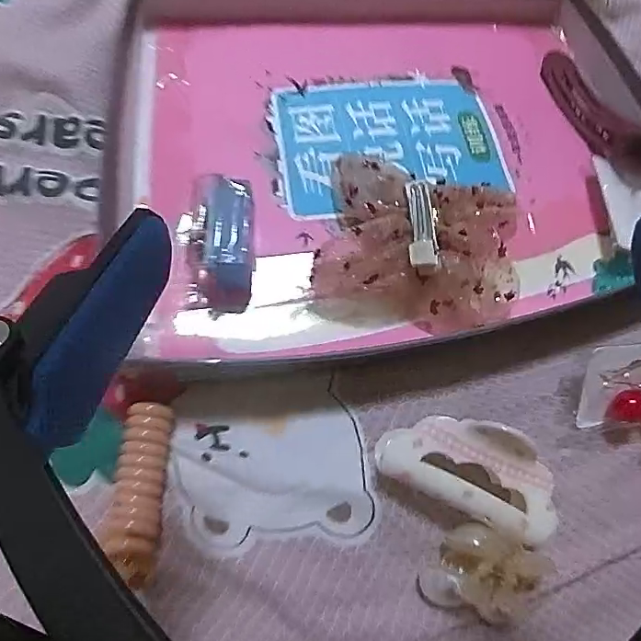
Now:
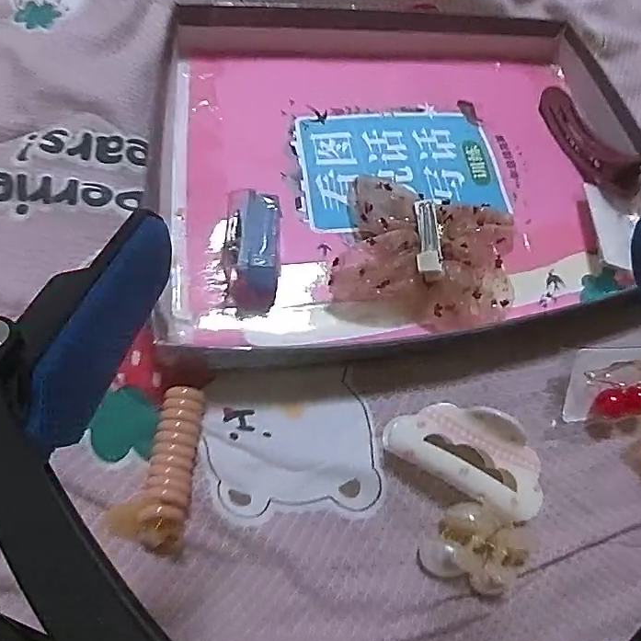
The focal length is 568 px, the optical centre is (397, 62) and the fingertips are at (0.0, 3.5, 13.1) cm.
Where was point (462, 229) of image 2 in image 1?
[459, 213]
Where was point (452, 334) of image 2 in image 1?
[448, 336]
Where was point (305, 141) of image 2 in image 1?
[283, 116]
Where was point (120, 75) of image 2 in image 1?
[80, 50]
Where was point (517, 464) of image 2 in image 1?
[526, 482]
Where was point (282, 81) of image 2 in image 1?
[257, 50]
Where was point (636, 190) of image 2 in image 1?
out of view
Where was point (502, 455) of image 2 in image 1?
[509, 472]
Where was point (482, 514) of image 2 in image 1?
[488, 538]
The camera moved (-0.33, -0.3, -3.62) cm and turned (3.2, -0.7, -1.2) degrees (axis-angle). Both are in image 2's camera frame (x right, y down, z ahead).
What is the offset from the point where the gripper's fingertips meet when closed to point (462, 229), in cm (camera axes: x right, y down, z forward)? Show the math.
Same point in image 1: (459, 213)
Lens distortion: too large to triangulate
Depth by eye: about 28.2 cm
Right of the camera: about 3.3 cm
Down from the camera: about 8.6 cm
From the fingertips = (right, down, depth) - fingertips = (3.3, 8.6, 28.2) - (0.0, 3.5, 13.1) = (3.3, 5.1, 15.1) cm
Between the fingers? no
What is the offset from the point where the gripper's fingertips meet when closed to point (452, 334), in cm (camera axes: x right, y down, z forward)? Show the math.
Same point in image 1: (448, 336)
Lens distortion: significant, but it mostly cancels in the depth
Without the rotation = (448, 336) rotated by (-3.2, 0.7, 1.2) degrees = (450, 378)
Disparity in y = 378 - 334 = 44 px
Pixels from centre = 378 - 62 = 316 px
Depth = (focal length * move down - pixels from centre * move ahead) / disparity = (568 * (-0.3) - 316 * (-3.62)) / 44 = (-170.4 - (-1143.92)) / 44 = 973.52 / 44 = 22.1 cm
Right of the camera: about 2.3 cm
Down from the camera: about 11.6 cm
From the fingertips = (right, down, depth) - fingertips = (2.3, 11.6, 22.1) - (0.0, 3.5, 13.1) = (2.3, 8.1, 9.0) cm
Between the fingers? no
